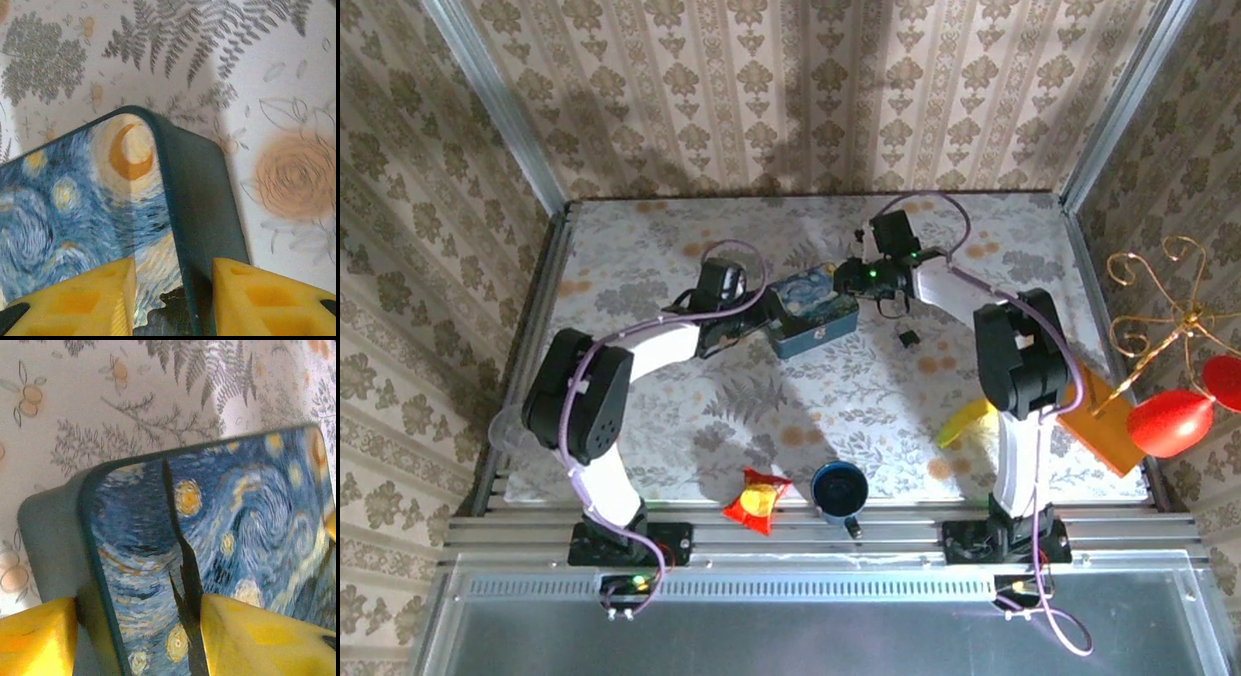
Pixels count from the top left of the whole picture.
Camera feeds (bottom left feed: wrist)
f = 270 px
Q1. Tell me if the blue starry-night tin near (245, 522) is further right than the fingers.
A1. yes

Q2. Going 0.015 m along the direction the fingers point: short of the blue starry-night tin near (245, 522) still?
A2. yes

